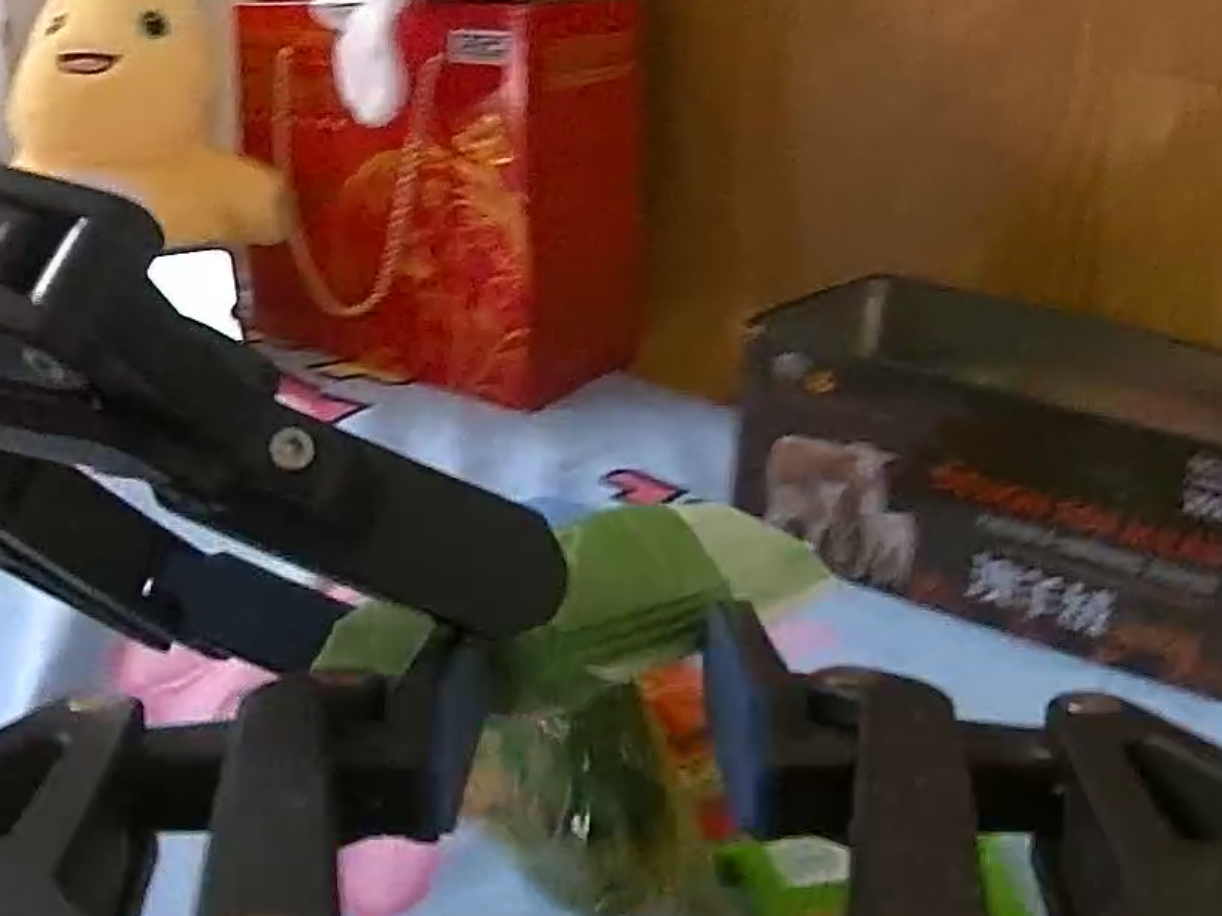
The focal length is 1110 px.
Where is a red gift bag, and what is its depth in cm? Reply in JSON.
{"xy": [457, 185], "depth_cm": 50.4}
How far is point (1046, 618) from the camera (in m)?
0.326
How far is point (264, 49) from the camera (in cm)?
54.7
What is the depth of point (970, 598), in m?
0.343
